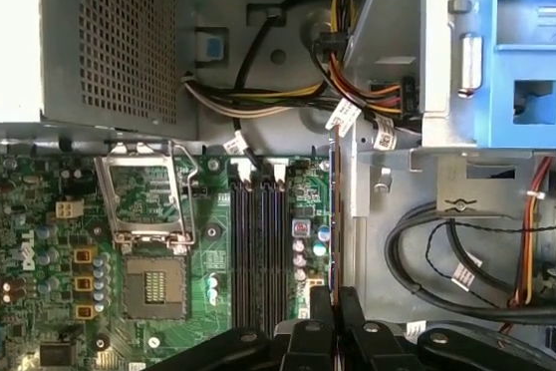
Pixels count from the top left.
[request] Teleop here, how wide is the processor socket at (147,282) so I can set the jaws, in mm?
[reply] Around 40 millimetres, I'd say.
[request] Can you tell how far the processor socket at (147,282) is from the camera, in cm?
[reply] 25.6 centimetres, roughly.
